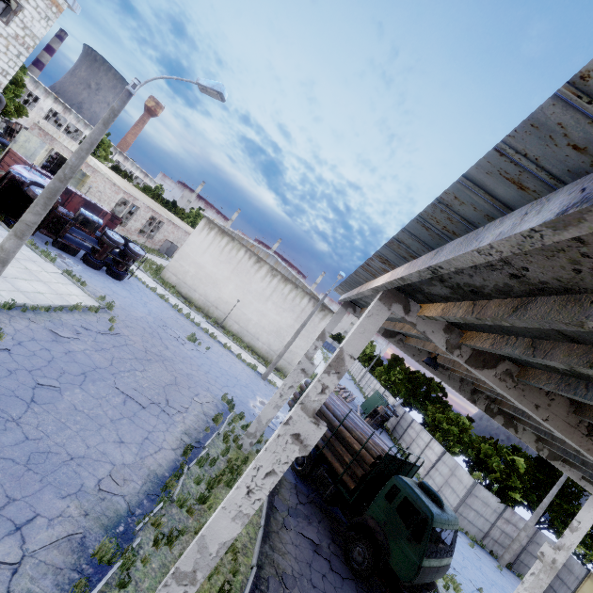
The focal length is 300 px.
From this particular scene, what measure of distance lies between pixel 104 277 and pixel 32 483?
55.5ft

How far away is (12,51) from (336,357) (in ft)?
61.8

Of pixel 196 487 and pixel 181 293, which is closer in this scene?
pixel 196 487

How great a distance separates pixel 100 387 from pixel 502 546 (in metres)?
31.4

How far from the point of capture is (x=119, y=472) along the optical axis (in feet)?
26.4

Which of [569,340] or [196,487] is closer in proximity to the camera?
[569,340]

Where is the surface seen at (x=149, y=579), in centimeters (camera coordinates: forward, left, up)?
(635, 312, -598)

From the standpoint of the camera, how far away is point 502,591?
60.3 feet

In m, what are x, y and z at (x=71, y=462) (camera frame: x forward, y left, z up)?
(7.46, 5.60, -4.13)

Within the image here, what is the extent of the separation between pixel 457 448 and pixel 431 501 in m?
27.1

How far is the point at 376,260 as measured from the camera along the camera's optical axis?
5.40 meters

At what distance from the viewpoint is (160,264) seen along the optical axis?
120ft

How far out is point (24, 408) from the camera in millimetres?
7919

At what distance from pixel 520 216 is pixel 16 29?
20.0m

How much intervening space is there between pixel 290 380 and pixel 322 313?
16.9 meters

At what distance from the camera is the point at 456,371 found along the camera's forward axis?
40.6 feet

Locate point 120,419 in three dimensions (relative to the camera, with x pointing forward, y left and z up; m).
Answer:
(9.86, 5.79, -4.03)

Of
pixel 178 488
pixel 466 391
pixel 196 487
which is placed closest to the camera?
pixel 178 488

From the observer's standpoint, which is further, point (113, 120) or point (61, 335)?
point (61, 335)

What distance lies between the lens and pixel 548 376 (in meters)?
5.28

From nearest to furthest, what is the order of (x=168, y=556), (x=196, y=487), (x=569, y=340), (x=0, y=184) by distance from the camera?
1. (x=569, y=340)
2. (x=168, y=556)
3. (x=196, y=487)
4. (x=0, y=184)

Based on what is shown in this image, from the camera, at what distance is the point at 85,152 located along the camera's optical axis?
29.4ft

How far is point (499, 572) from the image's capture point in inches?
827
